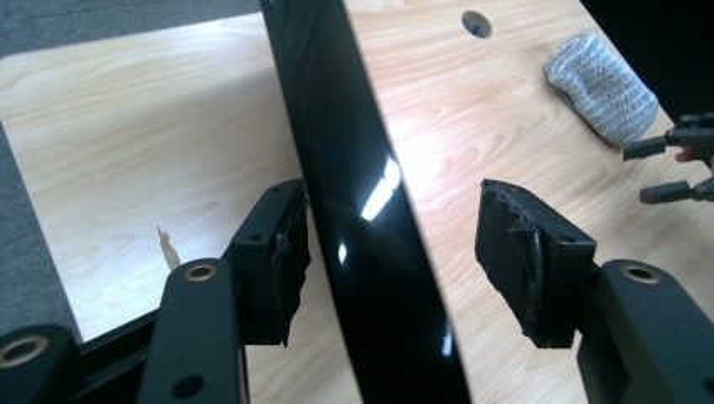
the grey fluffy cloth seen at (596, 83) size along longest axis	15.8 cm
